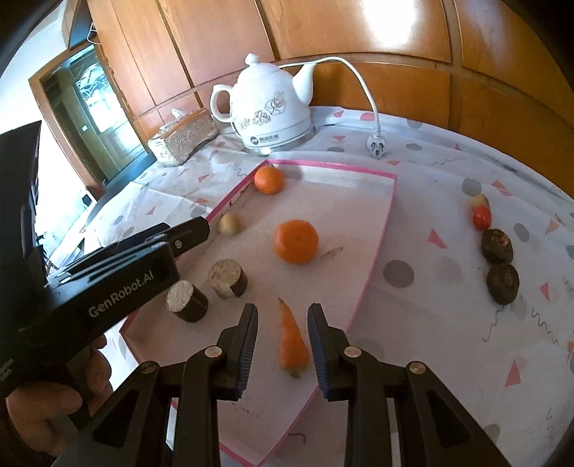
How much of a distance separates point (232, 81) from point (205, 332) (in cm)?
63.5

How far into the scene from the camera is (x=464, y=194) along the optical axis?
20.5 cm

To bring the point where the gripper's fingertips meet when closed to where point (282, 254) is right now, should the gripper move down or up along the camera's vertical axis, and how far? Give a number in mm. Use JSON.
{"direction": "up", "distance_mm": 33}

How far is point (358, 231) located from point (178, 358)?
21.6 cm

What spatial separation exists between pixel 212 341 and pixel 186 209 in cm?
23.0

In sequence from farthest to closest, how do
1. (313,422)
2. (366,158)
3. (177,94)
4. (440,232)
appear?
(177,94), (366,158), (440,232), (313,422)

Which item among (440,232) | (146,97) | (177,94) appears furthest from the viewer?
(146,97)

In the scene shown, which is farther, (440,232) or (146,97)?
(146,97)

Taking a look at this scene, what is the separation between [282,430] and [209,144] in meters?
0.600

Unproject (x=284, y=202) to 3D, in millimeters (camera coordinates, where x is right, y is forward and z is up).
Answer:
(4, 269, 59)

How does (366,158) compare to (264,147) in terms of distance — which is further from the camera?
(264,147)

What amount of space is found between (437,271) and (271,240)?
0.172 metres

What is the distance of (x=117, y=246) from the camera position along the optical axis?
0.444 feet

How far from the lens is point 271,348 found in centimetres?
16.3

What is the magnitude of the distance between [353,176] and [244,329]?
0.734 feet

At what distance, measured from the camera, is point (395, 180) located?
209 millimetres

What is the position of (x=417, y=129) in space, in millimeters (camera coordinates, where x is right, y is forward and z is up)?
(242, 294, 215)

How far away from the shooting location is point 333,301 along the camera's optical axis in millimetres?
176

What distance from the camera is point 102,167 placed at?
2.652m

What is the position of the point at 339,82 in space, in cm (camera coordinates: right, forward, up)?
(11.9, 34.6, 34.4)

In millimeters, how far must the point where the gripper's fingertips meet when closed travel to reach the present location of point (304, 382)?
62

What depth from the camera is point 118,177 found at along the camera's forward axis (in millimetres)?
2857

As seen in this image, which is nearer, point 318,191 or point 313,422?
point 313,422

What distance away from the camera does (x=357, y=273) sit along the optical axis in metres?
0.186

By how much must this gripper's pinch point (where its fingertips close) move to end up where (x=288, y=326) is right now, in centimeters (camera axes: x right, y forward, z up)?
(0.4, 3.0, -2.1)

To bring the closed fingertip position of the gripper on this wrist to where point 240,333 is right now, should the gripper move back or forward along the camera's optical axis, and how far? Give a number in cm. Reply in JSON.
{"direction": "back", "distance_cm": 3.9}

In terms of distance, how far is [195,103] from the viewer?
2.050ft
